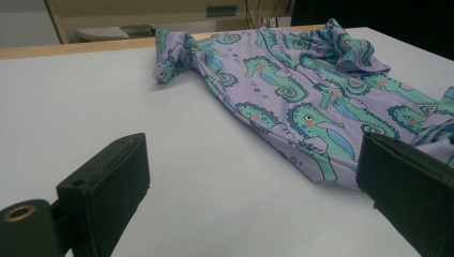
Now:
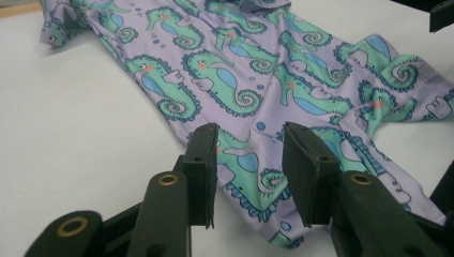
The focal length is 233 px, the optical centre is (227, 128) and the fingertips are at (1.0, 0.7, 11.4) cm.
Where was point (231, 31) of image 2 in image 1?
[334, 89]
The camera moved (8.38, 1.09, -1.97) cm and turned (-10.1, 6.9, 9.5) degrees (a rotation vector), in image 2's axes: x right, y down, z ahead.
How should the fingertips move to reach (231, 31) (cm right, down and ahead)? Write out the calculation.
In image 1: (334, 89)
Lens distortion: small
Corrected for the turn = (334, 89) rotated by (10.1, -6.9, -9.5) degrees = (295, 33)
Disparity in x = 295 - 231 = 64 px
Pixels from centre = 295 - 227 = 68 px
Depth = (focal length * move right - pixels from centre * move ahead) / disparity = (233 * 8.38 - 68 * (-1.97)) / 64 = (1952.54 - (-133.96)) / 64 = 2086.5 / 64 = 32.6 cm
Right of the camera = (x - centre x) * depth / focal length = (231 - 227) * 32.6 / 233 = 0.6 cm
Down from the camera = (y - centre y) * depth / focal length = (31 - 128) * 32.6 / 233 = -13.6 cm
From the fingertips = (right, down, depth) - fingertips = (0.6, -13.6, 32.6) - (1.0, 0.7, 11.4) = (-0.4, -14.3, 21.2) cm
Between the fingers? no
